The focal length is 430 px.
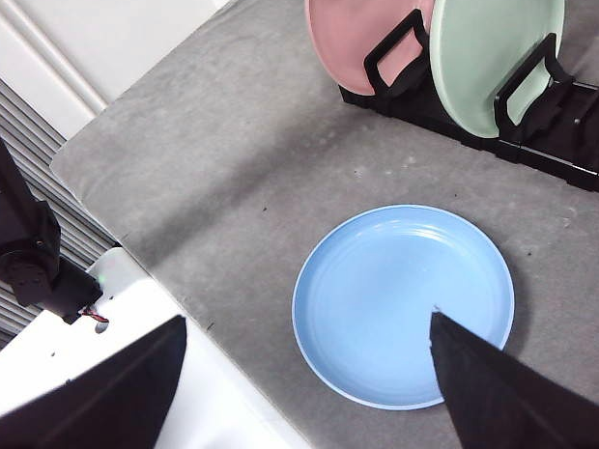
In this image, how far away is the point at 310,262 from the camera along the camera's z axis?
0.450 metres

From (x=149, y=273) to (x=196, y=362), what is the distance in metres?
0.152

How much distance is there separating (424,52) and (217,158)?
0.321m

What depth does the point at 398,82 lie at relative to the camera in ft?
1.839

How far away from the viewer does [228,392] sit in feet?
1.425

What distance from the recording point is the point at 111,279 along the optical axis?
57.9 cm

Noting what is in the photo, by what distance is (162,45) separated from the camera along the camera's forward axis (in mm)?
1574

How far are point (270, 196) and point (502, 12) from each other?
32.4cm

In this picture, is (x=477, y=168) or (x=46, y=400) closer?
(x=46, y=400)

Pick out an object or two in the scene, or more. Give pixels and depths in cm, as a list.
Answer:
- black rack (561, 128): 44.7 cm

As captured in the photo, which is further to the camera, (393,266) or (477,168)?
(477,168)

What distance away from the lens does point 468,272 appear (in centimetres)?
40.3

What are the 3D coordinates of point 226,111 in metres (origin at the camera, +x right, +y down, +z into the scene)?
(-0.117, -0.181, 0.701)

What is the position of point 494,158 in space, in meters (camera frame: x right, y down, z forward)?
(0.211, -0.071, 0.470)

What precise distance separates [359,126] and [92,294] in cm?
40.6

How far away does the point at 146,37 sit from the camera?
1523mm

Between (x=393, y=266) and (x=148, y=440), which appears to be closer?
(x=148, y=440)

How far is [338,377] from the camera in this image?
0.384 metres
